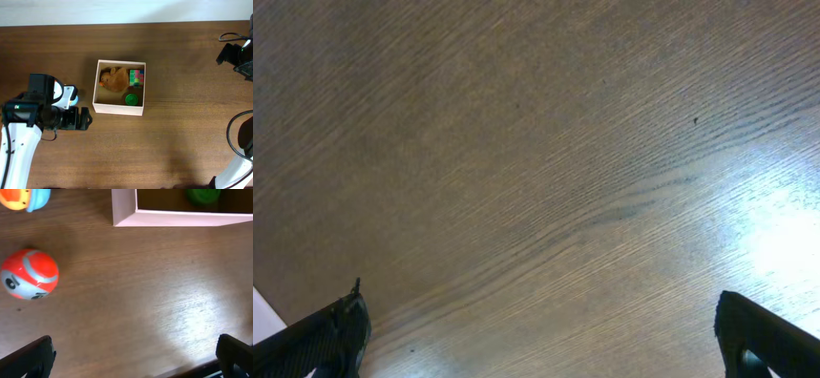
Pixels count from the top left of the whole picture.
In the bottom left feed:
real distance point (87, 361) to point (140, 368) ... 0.096 metres
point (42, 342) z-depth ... 0.088 metres
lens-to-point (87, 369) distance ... 0.278 metres
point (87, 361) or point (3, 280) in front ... point (3, 280)
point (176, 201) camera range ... 0.263 metres
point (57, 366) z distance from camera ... 0.265 metres
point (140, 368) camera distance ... 0.303 metres
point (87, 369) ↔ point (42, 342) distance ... 0.220 metres
